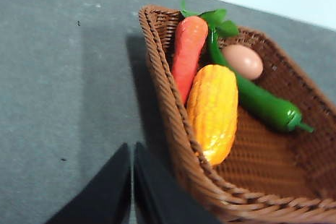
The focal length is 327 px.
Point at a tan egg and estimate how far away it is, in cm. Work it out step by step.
Position in the image: (243, 62)
Edges: (226, 46), (261, 73)
Span in the image = √((261 − 226)² + (73 − 46)²) = 44 px
Actual span ≈ 5.6 cm
Distance = focal length × actual span / span in the image = 327 × 5.6 / 44 = 41.6 cm
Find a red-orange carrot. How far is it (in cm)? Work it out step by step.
Position in the image: (189, 51)
Edges: (173, 54), (197, 61)
Span in the image = √((197 − 173)² + (61 − 54)²) = 25 px
Actual span ≈ 2.9 cm
Distance = focal length × actual span / span in the image = 327 × 2.9 / 25 = 37.9 cm
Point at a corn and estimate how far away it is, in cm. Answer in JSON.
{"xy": [214, 111], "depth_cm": 28.1}
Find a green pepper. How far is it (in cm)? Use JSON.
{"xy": [261, 101], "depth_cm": 36.2}
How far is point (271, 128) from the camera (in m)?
0.362
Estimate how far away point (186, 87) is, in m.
0.342
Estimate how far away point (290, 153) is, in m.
0.342
